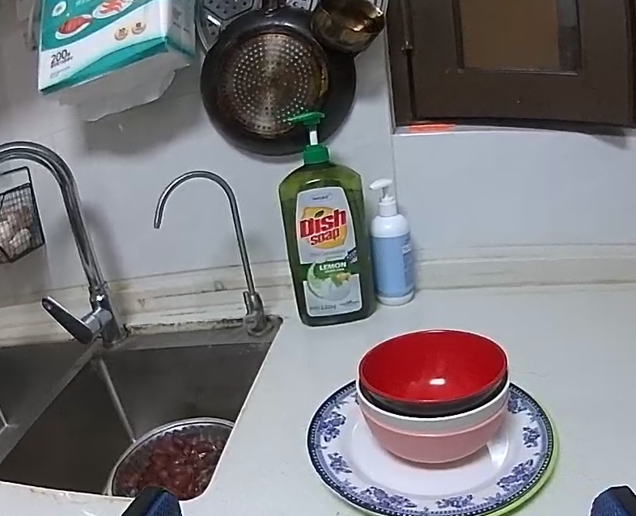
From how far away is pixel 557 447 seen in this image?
37.4 cm

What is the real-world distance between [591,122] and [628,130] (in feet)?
0.272

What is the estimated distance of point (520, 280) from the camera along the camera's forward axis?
2.454 feet

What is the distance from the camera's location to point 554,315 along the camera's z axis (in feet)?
2.098

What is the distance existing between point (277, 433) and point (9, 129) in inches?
31.11

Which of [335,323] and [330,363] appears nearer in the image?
[330,363]

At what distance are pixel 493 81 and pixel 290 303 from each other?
47.8 centimetres

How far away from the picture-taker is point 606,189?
2.260ft

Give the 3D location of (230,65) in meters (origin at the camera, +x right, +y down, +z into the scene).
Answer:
(-0.132, -0.283, 0.681)

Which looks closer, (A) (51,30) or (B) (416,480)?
(B) (416,480)

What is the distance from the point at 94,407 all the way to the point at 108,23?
60.0cm

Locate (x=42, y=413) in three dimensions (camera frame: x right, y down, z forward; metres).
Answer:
(-0.418, 0.208, 0.634)

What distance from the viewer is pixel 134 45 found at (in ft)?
1.987

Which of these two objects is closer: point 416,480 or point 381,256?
point 416,480

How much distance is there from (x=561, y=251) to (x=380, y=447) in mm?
499

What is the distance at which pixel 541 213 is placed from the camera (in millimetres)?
723

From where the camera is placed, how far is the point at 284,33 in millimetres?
653

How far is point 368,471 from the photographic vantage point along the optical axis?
0.389 meters

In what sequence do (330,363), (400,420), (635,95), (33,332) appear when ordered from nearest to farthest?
(400,420)
(330,363)
(635,95)
(33,332)

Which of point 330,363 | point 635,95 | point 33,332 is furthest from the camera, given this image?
point 33,332

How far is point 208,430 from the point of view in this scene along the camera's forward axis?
2.501ft

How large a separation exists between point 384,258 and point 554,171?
0.298 meters

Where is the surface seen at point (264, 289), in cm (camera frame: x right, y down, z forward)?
(-9.0, 5.1, 82.9)
